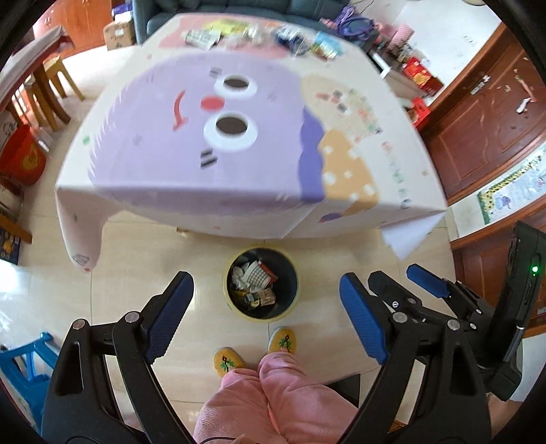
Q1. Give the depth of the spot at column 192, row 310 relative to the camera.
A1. 0.721 m

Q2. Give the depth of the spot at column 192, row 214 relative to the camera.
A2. 0.264 m

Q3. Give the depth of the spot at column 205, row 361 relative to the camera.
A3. 0.656 m

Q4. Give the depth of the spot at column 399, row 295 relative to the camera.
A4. 0.128 m

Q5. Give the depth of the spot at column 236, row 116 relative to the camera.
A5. 0.259 m

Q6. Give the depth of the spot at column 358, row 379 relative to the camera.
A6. 0.727 m

